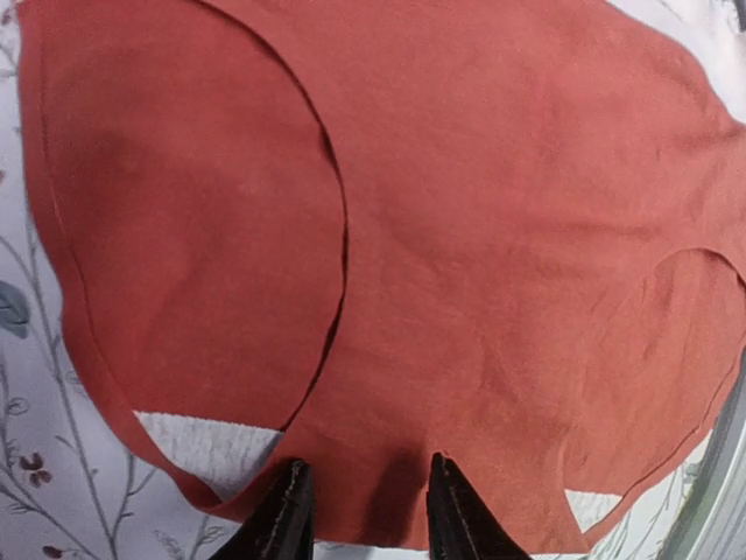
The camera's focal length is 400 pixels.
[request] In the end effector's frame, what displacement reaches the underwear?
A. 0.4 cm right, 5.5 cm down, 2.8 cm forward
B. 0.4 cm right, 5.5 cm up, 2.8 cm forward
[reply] B
